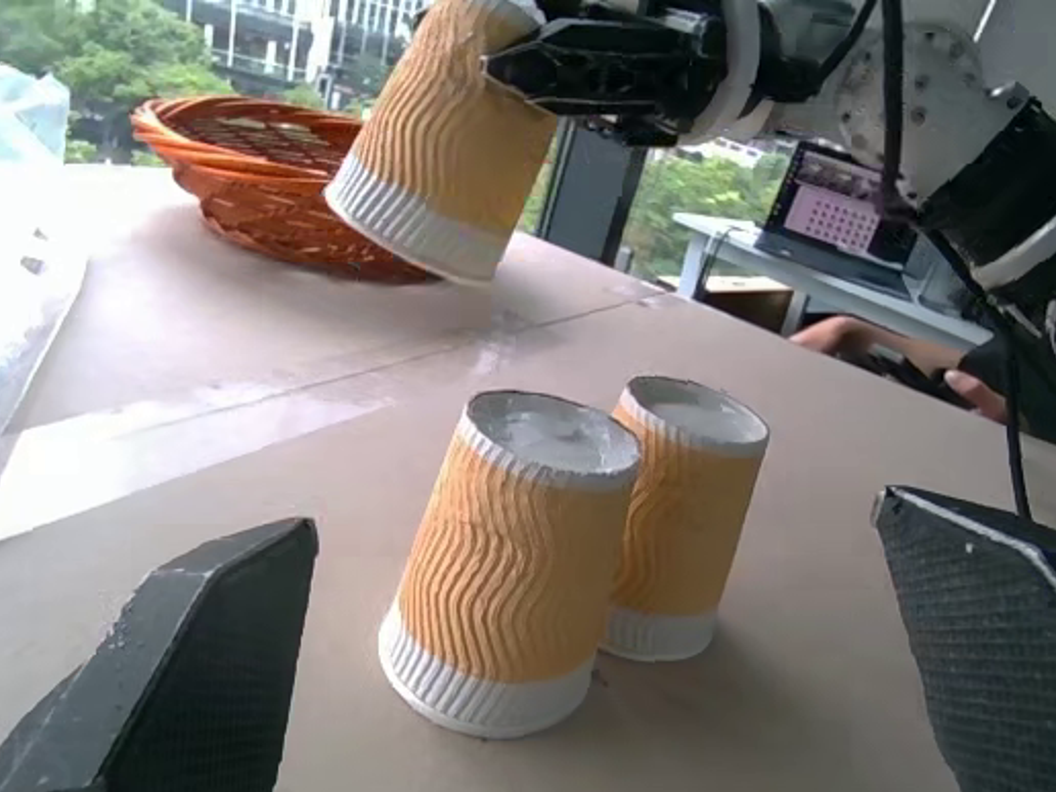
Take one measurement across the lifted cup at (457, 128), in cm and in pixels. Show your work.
True size ≈ 6.7 cm
Opposite edges: (383, 86), (536, 173)
Size in the image = √((536 − 383)² + (173 − 86)²) = 176 px
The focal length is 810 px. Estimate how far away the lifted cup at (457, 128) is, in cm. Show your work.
Distance from the camera = focal length × true size ÷ size in the image = 810 × 6.7 ÷ 176 = 30.8 cm
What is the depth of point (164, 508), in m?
0.277
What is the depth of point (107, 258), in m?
0.459
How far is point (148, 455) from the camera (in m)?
0.302
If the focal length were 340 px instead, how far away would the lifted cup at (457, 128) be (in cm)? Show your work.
Distance from the camera = focal length × true size ÷ size in the image = 340 × 6.7 ÷ 176 = 12.9 cm
